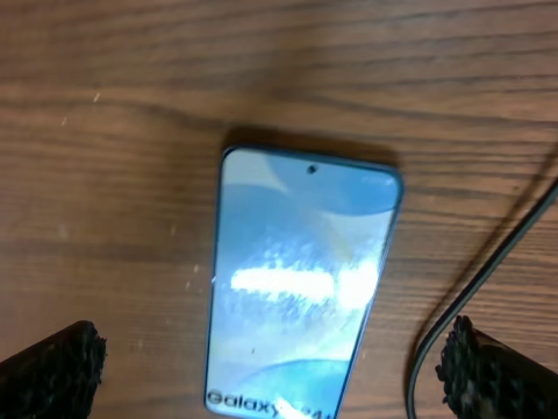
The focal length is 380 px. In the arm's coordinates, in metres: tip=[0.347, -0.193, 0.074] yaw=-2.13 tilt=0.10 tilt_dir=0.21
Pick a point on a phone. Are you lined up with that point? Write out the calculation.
Phone: at (307, 204)
Spot straight below the gripper: (288, 225)
Gap right in the picture ≈ 0.008 m
Gap up in the picture ≈ 0.011 m
Picture right, in the arm's axes = (cos(yaw), sin(yaw)) = (cos(-2.13), sin(-2.13)) = (-0.531, -0.848)
Picture up, in the arm's axes = (-sin(yaw), cos(yaw)) = (0.848, -0.531)
Move = gap right · picture right + gap up · picture up = 0.008 · (-0.531, -0.848) + 0.011 · (0.848, -0.531) = (0.005, -0.013) m
Target = tip + move = (0.347, -0.193) + (0.005, -0.013) = (0.352, -0.206) m
Length of the move = √(0.005² + (-0.013)²) = 0.014 m
Lined up (within 0.02 m)? 0.014 < 0.02, so yes
